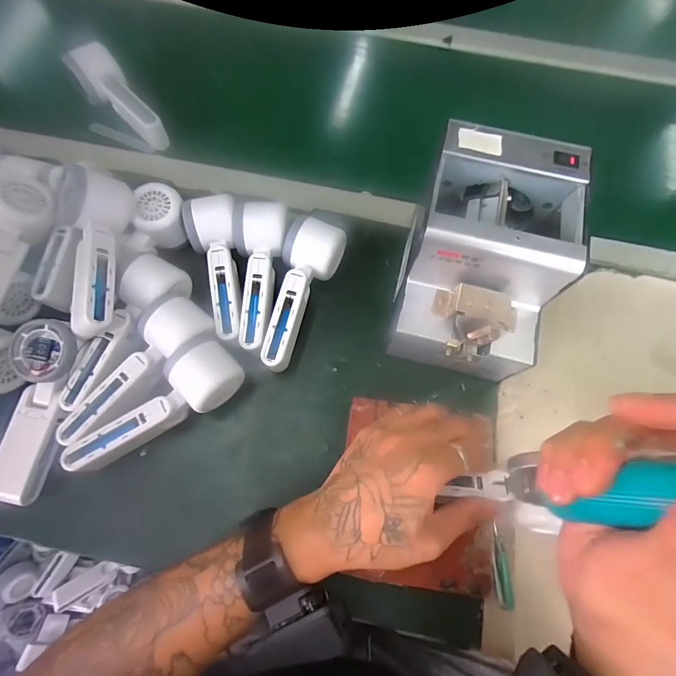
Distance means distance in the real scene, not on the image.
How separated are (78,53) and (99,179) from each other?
0.767ft

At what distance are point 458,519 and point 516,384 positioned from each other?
0.178 metres

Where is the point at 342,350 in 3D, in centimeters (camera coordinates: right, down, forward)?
(0.5, 1.3, 40.3)

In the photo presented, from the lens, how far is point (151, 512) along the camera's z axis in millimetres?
366

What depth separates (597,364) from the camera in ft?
1.320

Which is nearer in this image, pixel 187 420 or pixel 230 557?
pixel 230 557

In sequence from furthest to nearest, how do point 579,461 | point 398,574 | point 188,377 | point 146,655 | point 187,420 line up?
point 187,420
point 188,377
point 398,574
point 146,655
point 579,461

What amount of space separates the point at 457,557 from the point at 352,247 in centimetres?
32.5

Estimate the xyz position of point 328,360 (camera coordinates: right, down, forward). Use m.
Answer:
(-0.010, 0.023, 0.400)

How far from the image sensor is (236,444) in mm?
376

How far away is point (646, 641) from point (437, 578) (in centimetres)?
15.7

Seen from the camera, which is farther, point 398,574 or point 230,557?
point 398,574

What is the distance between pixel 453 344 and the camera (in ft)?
1.081

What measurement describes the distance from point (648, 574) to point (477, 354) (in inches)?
7.92

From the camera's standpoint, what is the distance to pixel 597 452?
176mm

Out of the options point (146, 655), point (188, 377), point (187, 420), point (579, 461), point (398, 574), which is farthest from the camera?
point (187, 420)

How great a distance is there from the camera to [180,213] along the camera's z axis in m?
0.390

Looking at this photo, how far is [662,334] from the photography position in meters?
0.415

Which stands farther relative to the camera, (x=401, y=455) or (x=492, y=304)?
(x=492, y=304)

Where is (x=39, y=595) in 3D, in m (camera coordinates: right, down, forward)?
(-0.532, 0.459, 0.670)

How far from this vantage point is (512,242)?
285 mm

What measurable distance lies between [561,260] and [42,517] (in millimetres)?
494

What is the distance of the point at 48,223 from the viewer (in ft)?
1.257
